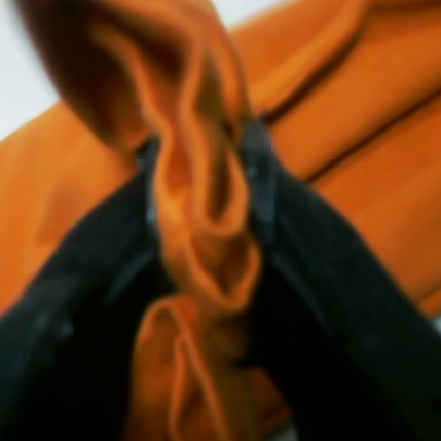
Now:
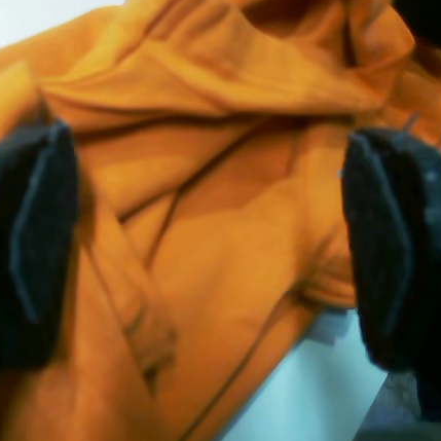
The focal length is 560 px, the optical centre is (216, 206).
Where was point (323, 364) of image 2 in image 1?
out of view
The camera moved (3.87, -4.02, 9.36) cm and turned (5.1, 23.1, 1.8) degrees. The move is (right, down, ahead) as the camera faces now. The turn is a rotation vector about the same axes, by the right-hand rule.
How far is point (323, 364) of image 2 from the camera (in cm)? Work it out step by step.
In image 1: out of view, so can't triangulate
Estimated depth ≈ 21.2 cm
